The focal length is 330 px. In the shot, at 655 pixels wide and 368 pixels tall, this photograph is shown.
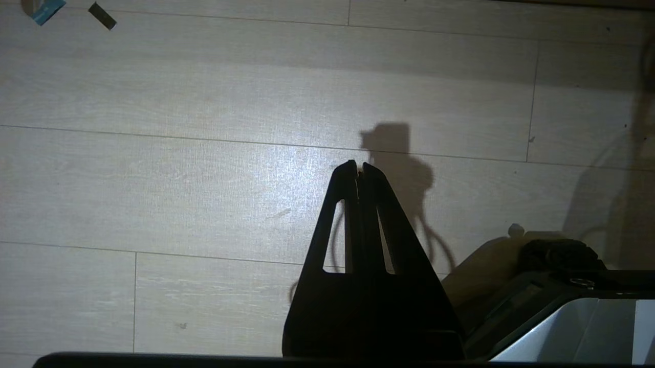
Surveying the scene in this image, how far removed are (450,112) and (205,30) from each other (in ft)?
1.366

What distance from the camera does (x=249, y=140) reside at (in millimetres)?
549

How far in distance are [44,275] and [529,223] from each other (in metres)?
0.839

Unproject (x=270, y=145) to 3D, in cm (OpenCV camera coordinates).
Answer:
(-9.6, -6.6, 54.9)

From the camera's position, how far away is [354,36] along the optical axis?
532 mm

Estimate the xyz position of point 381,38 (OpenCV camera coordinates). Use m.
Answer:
(0.084, -0.236, 0.532)

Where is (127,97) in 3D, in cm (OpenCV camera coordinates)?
(-33.3, -14.6, 54.5)

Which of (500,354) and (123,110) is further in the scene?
(123,110)

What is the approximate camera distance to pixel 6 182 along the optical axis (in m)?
0.562

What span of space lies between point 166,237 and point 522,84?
2.106 feet

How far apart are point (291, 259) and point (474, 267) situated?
1.016 feet

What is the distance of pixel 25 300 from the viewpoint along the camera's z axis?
1.895 feet

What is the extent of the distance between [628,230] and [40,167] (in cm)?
99.7

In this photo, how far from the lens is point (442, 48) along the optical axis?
532 mm

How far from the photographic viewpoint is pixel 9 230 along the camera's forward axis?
569 mm

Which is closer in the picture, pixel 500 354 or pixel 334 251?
pixel 500 354

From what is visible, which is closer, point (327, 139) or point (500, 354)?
point (500, 354)

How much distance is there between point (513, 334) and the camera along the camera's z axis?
0.322 metres

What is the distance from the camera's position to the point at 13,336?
1.911 ft

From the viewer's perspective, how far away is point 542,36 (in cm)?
52.8

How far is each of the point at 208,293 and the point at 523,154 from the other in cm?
57.9
